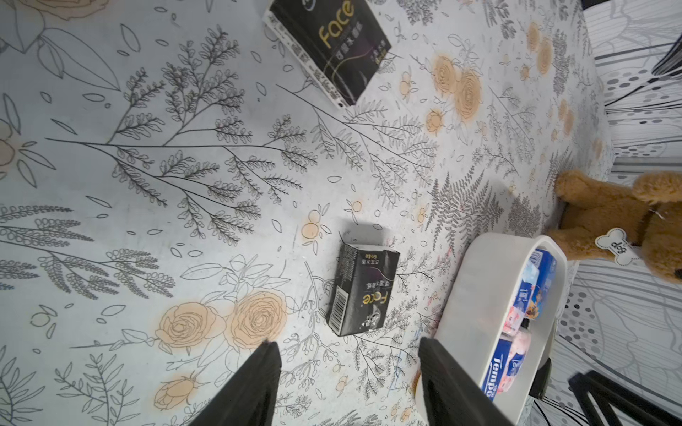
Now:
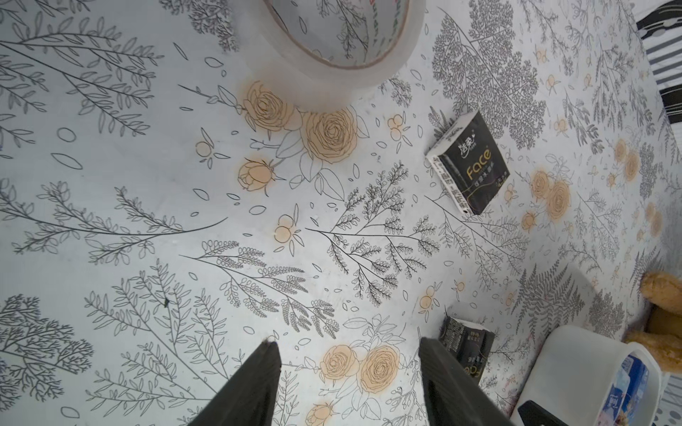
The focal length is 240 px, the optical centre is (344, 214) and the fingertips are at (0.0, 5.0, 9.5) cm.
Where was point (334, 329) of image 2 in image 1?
[166, 285]
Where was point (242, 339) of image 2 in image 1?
out of view
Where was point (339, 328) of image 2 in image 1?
[175, 282]
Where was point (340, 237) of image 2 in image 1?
[133, 151]
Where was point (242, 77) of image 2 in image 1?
out of view
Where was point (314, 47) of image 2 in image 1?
out of view
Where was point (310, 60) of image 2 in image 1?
out of view
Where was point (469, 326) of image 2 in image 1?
[366, 249]
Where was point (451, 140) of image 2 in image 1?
out of view
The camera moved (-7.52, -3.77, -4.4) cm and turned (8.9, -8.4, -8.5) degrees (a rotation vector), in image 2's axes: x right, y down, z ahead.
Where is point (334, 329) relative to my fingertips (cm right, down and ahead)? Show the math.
Same point in image 1: (166, 285)
Lens distortion: small
Corrected for the turn = (166, 285) rotated by (-8.9, 8.4, 8.5) degrees = (198, 295)
Disparity in x = 198 - 334 = -136 px
Pixels from centre = 198 - 344 = -146 px
Depth = (focal length * move right - pixels from centre * move ahead) / disparity = (240 * (-7.52) - (-146) * (-4.4)) / (-136) = (-1804.8 - 642.4) / (-136) = -2447.2 / (-136) = 18.0 cm
Right of the camera: about -0.7 cm
Down from the camera: about 8.1 cm
Offset = (right, down, depth) - fingertips = (-0.7, 8.1, 18.0) - (0.0, 5.0, 9.5) = (-0.7, 3.1, 8.5) cm
Between the fingers? no
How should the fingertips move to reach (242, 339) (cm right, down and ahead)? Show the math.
Same point in image 1: out of view, so can't triangulate
Depth by eye: about 15.5 cm
Right of the camera: about -6.6 cm
Down from the camera: about 7.6 cm
Offset = (right, down, depth) - fingertips = (-6.6, 7.6, 15.5) - (0.0, 5.0, 9.5) = (-6.6, 2.6, 6.0) cm
Between the fingers? no
